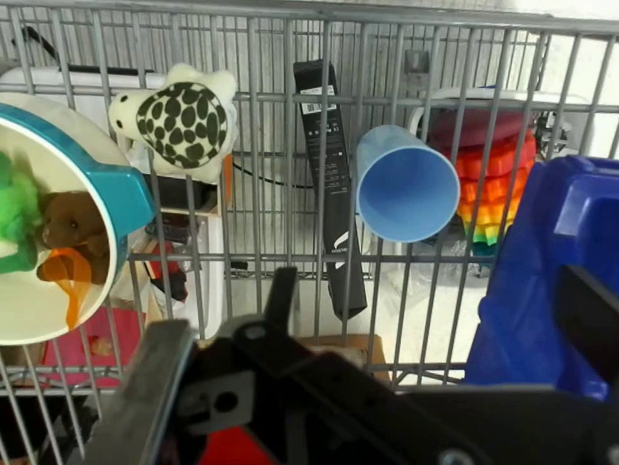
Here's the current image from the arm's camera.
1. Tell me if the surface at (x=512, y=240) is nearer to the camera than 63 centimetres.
yep
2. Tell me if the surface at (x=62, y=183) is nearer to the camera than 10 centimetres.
nope
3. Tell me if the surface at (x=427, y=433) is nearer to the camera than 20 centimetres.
yep
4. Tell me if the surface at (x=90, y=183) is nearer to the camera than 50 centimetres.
yep
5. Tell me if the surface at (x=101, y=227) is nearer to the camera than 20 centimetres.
nope
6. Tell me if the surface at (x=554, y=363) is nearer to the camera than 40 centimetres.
yep
